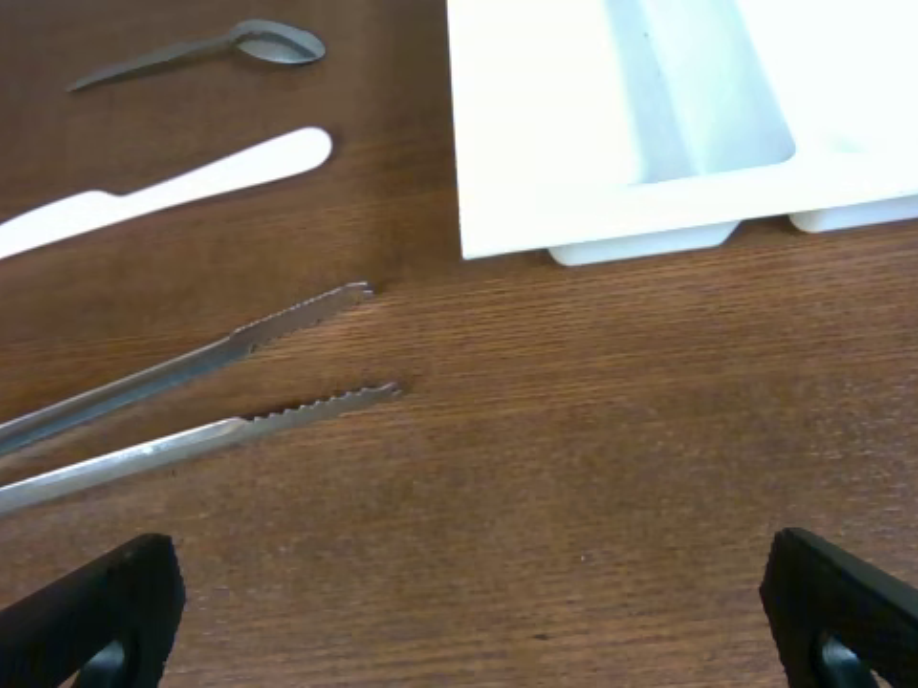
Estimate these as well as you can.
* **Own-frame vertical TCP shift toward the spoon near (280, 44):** up
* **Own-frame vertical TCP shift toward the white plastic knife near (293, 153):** up
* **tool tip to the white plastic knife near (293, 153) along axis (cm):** 19
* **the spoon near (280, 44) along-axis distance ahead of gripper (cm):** 25
